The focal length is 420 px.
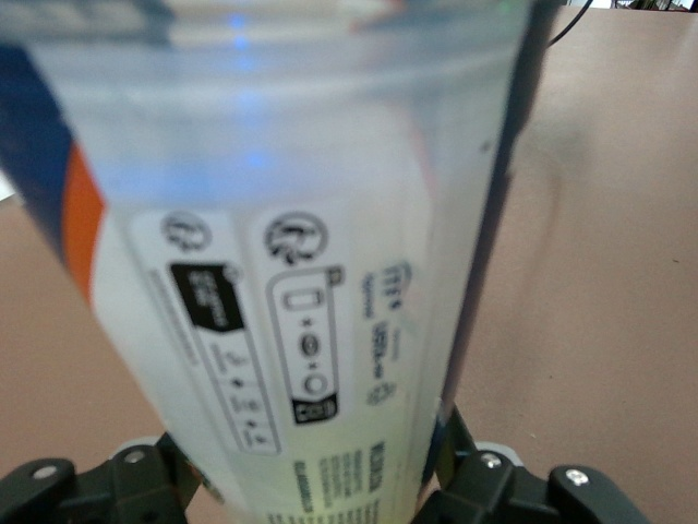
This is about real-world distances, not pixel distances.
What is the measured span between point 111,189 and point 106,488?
0.08m

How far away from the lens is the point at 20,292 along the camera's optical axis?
0.30 m

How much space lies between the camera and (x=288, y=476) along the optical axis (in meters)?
0.09

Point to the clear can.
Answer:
(293, 251)

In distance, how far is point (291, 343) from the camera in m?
0.07

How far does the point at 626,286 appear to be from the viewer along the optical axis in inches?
11.33

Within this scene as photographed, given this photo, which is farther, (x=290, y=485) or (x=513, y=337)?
(x=513, y=337)

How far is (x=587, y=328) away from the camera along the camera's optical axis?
0.26 meters

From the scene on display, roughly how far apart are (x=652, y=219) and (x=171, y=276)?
39.4cm

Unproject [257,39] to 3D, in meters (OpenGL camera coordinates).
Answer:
(-0.011, 0.027, -0.050)

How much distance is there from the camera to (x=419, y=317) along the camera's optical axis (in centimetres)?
7.5

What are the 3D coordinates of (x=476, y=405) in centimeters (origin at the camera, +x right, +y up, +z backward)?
(6.6, -7.4, -22.5)

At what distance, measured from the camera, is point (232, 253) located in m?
0.06

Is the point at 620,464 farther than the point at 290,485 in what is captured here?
Yes

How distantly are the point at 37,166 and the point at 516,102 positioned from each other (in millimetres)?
162

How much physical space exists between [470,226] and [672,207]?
37.6 cm

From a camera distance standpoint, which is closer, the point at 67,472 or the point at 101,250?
the point at 101,250

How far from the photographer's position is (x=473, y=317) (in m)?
0.18
